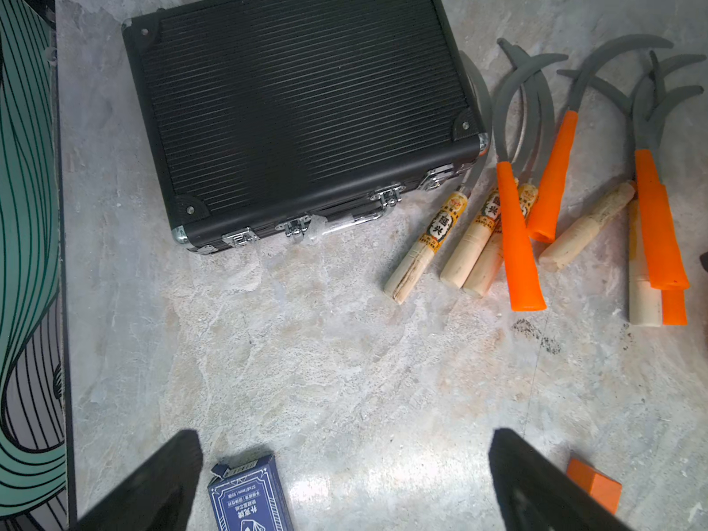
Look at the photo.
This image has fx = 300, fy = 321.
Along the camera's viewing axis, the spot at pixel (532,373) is 32cm out.
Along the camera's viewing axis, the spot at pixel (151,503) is 7cm out.
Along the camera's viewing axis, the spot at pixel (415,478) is 30cm out.
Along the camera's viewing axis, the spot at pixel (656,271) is 30cm out.
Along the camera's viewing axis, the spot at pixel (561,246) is 31cm out.
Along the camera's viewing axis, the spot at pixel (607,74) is 37cm out.
